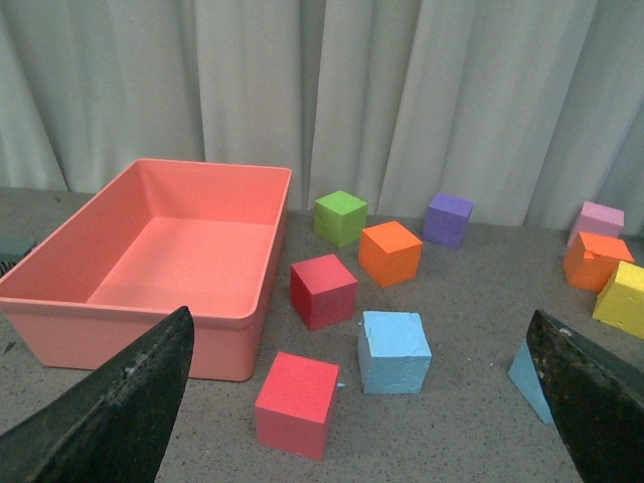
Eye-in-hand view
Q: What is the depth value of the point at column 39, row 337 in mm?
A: 383
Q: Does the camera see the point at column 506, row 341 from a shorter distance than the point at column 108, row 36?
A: yes
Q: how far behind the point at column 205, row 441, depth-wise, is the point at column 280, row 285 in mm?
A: 190
